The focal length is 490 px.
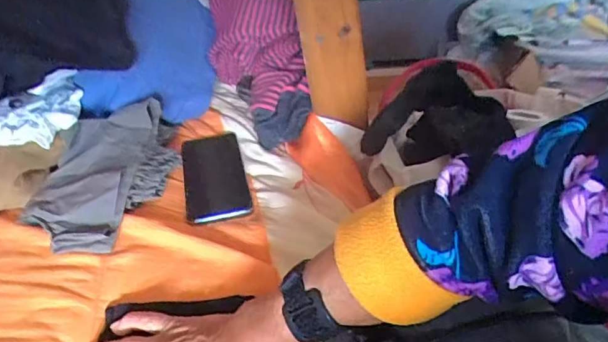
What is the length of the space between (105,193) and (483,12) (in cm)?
123.6

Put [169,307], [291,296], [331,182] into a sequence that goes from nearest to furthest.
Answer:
[291,296]
[169,307]
[331,182]

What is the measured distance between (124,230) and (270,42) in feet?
1.071

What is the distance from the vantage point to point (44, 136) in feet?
1.979

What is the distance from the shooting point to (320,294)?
0.349 meters

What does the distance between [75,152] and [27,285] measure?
190 millimetres

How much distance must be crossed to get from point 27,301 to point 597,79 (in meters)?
1.345

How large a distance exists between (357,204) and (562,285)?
12.62 inches

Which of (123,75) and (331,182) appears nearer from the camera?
(331,182)

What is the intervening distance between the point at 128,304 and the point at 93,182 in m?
0.164

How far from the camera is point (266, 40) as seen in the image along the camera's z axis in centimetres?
67.7

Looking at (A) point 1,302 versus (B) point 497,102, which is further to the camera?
(B) point 497,102

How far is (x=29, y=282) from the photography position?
47.1cm

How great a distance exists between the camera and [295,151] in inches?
24.24

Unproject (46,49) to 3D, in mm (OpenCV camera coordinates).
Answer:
(-300, -141, 560)

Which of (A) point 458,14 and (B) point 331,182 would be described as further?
(A) point 458,14

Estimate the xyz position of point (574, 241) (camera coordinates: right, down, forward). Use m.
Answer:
(0.134, 0.035, 0.245)

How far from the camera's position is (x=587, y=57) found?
122.8 centimetres

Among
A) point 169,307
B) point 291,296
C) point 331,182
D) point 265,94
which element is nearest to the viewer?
point 291,296

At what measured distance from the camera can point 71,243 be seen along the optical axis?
0.494m

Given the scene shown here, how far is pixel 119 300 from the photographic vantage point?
18.12 inches

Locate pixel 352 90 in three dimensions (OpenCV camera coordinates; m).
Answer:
(0.081, -0.134, 0.821)

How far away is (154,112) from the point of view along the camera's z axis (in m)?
0.638
